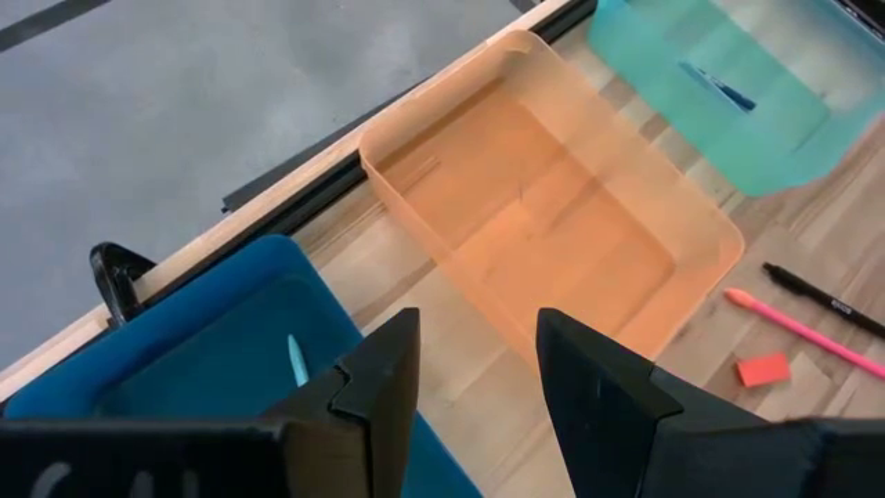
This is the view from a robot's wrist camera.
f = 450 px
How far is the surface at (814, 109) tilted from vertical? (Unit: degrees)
90
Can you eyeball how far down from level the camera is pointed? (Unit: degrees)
72
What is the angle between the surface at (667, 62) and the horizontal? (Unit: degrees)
90
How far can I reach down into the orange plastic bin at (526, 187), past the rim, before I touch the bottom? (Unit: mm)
58
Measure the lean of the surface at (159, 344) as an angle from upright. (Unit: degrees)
6
